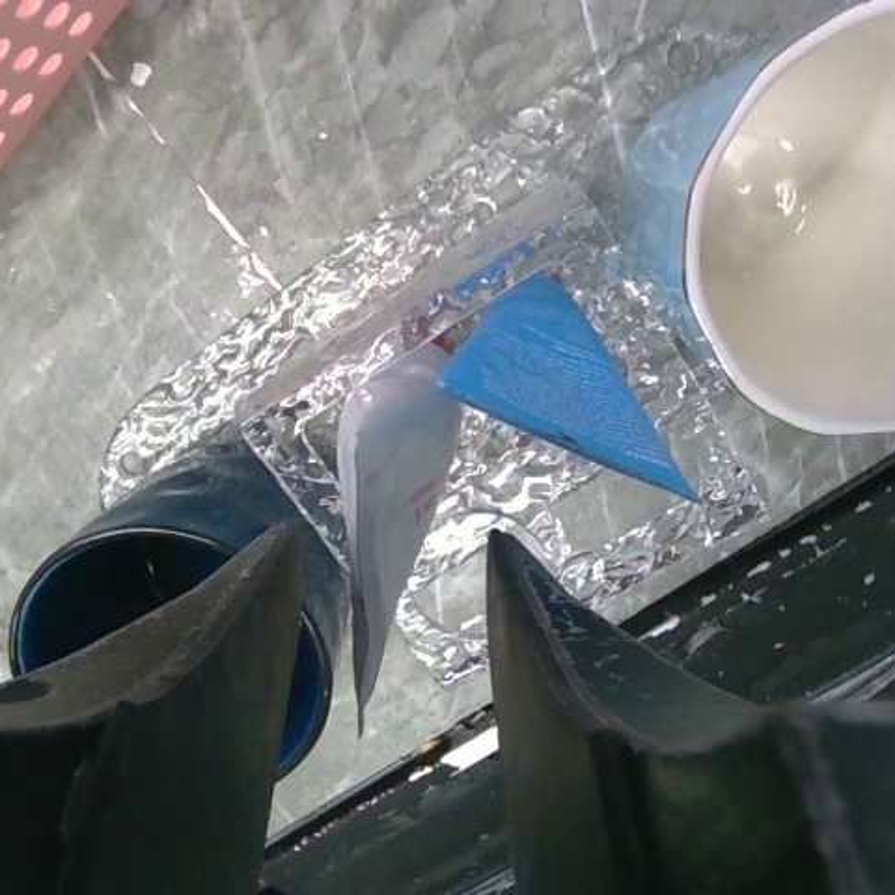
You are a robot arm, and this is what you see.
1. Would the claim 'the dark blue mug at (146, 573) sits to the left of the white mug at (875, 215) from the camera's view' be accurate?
yes
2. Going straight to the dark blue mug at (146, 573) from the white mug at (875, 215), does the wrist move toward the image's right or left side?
left
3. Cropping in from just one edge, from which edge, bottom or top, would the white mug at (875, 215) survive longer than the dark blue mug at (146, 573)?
bottom
